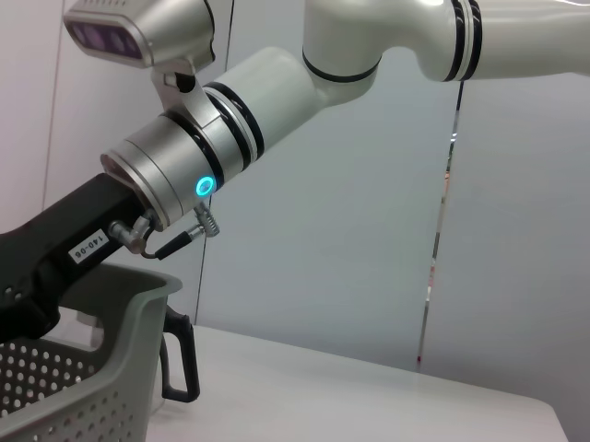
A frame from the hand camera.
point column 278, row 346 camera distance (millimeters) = 899
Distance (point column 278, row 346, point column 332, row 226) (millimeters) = 214
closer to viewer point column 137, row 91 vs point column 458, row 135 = point column 137, row 91
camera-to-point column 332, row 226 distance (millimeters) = 935
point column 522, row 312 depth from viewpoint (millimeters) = 883
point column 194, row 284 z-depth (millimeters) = 968
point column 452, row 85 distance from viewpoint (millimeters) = 899
